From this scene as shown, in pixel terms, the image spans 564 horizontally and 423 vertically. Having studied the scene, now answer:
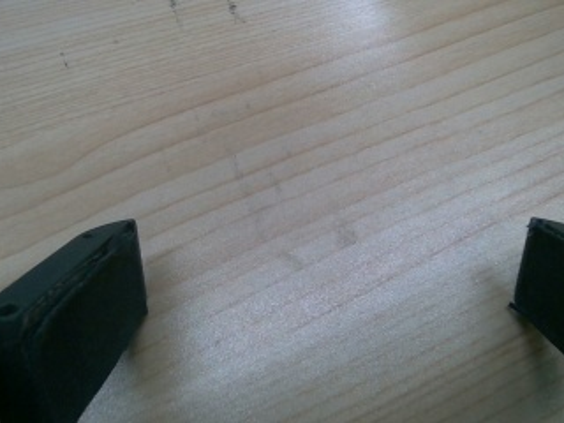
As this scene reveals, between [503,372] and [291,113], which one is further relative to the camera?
[291,113]

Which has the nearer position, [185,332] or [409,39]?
[185,332]

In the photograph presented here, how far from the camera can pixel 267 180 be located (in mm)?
113

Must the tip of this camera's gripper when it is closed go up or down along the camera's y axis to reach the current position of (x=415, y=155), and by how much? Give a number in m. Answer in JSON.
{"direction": "up", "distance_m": 0.023}

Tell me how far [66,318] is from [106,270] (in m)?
0.012

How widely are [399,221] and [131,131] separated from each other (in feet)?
0.285

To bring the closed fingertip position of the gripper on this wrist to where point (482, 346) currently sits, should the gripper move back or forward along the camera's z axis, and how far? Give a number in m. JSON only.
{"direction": "back", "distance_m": 0.021}

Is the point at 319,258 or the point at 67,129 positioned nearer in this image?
the point at 319,258

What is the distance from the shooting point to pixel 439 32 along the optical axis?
0.139 metres

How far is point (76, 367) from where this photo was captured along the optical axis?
0.065 metres

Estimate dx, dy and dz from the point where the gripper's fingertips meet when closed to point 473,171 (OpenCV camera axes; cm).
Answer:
(4.5, -1.8, 0.0)

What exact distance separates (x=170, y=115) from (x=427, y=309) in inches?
3.80

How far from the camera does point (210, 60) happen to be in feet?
0.442

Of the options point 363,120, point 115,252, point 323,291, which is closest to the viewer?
point 115,252

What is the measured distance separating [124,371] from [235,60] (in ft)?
0.339

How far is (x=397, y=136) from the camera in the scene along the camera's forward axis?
119mm

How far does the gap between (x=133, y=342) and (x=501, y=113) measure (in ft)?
0.421

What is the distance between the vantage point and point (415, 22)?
142 millimetres

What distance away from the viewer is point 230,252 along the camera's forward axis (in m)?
0.103

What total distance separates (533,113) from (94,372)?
0.141 m

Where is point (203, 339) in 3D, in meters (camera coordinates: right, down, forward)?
(-0.019, 0.031, 0.094)

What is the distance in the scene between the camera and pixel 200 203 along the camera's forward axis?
110mm

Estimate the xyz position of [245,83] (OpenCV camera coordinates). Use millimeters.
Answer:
(-12, -43, 130)

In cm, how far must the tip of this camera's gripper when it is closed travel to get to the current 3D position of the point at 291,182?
1.8

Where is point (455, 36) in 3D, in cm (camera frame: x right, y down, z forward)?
(6.4, -6.4, 13.8)

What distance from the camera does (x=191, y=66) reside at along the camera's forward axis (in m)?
0.134

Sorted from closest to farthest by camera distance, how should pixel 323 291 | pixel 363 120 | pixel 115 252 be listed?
pixel 115 252 → pixel 323 291 → pixel 363 120
